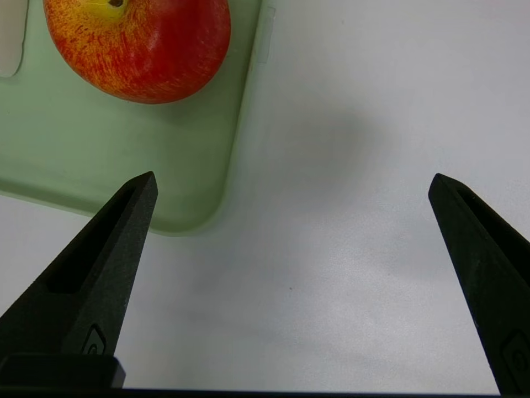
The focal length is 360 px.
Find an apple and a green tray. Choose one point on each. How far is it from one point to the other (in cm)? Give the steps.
Apple: at (143, 47), depth ≈ 14.4 cm
Green tray: at (26, 136), depth ≈ 22.9 cm
Difference across the image ≈ 10.6 cm
Depth difference = 22.9 - 14.4 = 8.5 cm
Straight-line distance = sqrt(difference across the image^2 + depth difference^2) = sqrt(10.6^2 + 8.5^2) = 13.6 cm
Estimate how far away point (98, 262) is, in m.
0.080
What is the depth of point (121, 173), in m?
0.225
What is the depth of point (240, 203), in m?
0.219
